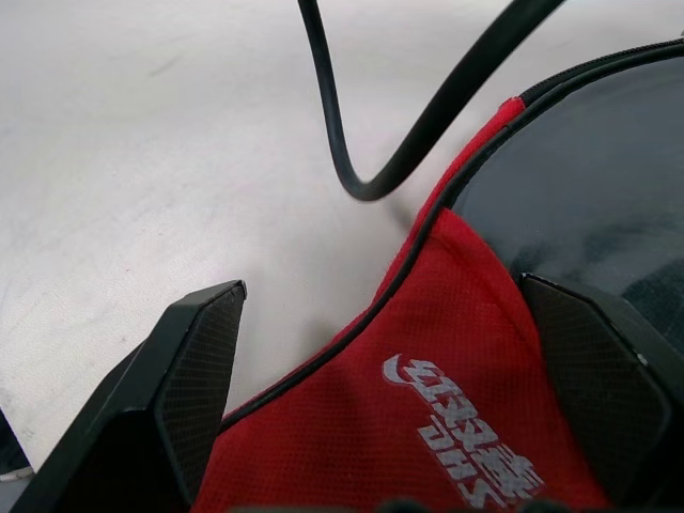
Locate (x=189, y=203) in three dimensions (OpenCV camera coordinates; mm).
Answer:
(-53, -19, 150)

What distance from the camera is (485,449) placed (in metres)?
0.084

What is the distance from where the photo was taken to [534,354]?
92 millimetres

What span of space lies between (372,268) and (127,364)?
77mm

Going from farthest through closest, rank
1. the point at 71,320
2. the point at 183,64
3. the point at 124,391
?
the point at 183,64 > the point at 71,320 > the point at 124,391

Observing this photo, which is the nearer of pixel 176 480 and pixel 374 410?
pixel 176 480

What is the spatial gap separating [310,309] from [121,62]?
0.169 metres

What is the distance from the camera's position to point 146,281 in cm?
13.4

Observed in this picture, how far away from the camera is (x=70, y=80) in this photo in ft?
0.653

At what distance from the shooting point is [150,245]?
141 mm

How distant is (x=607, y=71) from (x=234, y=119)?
133 millimetres

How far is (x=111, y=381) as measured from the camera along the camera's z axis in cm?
6.2

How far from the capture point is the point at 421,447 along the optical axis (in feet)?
0.274

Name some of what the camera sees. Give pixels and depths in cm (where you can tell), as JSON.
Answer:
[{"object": "white logo", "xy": [470, 439], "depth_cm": 8.5}, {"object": "black cable", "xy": [429, 139]}]

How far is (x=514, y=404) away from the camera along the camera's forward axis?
8.6cm

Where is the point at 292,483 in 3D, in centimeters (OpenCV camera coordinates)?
(-0.9, 4.4, 8.1)

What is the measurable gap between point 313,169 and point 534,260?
8.1 cm
